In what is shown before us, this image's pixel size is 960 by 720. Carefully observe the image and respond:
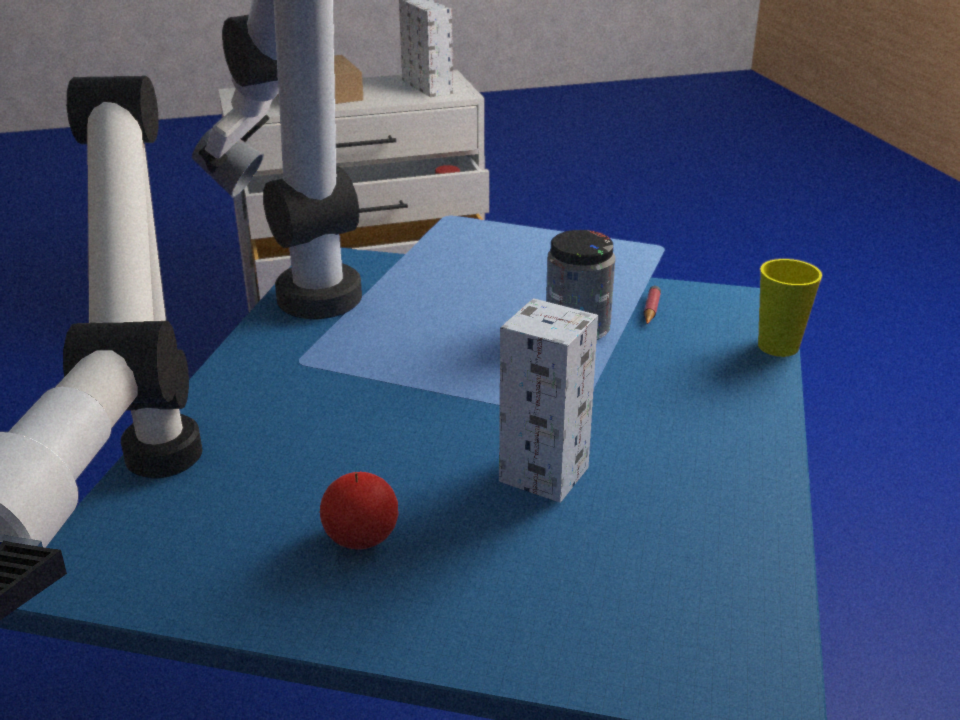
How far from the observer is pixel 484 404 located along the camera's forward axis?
1.21 metres

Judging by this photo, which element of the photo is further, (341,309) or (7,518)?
(341,309)

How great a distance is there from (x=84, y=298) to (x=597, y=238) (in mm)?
2164

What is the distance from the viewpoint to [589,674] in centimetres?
85.7

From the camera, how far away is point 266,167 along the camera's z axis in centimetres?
245.1

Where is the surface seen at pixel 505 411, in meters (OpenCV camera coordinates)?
(0.026, 0.052, 1.030)

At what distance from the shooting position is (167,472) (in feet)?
3.55

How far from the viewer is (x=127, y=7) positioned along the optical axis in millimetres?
4209

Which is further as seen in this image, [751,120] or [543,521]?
[751,120]

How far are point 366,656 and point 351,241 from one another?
6.265 feet

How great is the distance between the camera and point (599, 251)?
1.27 meters

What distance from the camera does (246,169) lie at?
1.62 metres

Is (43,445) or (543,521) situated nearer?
(43,445)

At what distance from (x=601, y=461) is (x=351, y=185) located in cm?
51.2

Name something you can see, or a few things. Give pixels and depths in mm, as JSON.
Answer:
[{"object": "box", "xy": [546, 397], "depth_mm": 995}, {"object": "jar", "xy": [582, 274], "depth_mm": 1271}]

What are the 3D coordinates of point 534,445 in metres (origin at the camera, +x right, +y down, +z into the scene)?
(0.055, 0.086, 1.031)

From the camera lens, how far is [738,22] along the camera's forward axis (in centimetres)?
497.2

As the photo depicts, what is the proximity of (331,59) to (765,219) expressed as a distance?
2.55 metres
